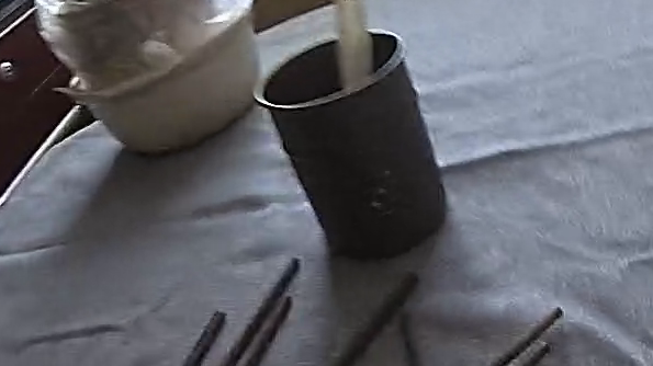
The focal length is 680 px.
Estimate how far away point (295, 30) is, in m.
0.734
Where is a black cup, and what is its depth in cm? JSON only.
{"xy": [362, 157], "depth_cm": 33.2}
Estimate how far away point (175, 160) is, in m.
0.575
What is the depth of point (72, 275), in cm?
48.5
